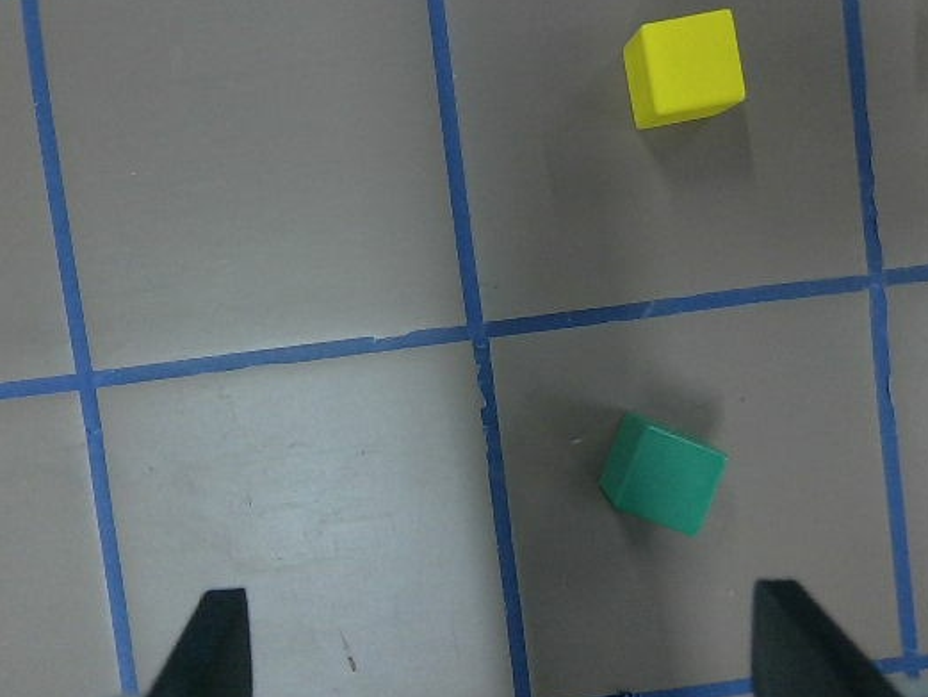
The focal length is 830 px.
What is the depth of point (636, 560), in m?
0.507
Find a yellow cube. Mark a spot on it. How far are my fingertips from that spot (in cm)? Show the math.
Where the fingertips would meet: pixel (494, 602), depth ~ 16.0 cm
Yellow cube: pixel (681, 61), depth ~ 44.5 cm
Forward = object depth - fingertip depth = 44.5 - 16.0 = 28.5 cm
Right of the fingertips ~ 12.2 cm
Down from the fingertips ~ -18.9 cm
Total distance = sqrt(forward**2 + right**2 + down**2) = sqrt(28.5**2 + 12.2**2 + (-18.9)**2) = 36.3 cm
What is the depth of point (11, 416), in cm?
50.3
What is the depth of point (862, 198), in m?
0.497
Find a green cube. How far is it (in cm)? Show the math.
Position in the image: (661, 473)
Edge pixels: (610, 455), (714, 494)
Size in pixels = sqrt((714 - 610)**2 + (494 - 455)**2) = 111 px
True size ~ 6.1 cm
Distance from the camera = focal length * true size / size in pixels = 830 * 6.1 / 111 = 45.6 cm
